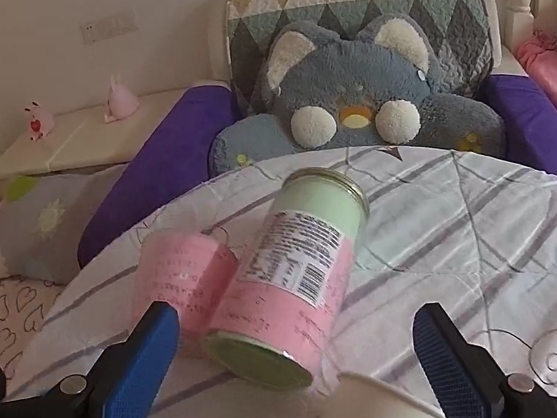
camera depth of the grey plush pillow at (37, 226) = 89.9 cm
estimated width of the pink-labelled jar at (275, 315) = 6.1 cm
far object the pink-labelled jar at (275, 315) vs the plush toy at (326, 90) = The plush toy
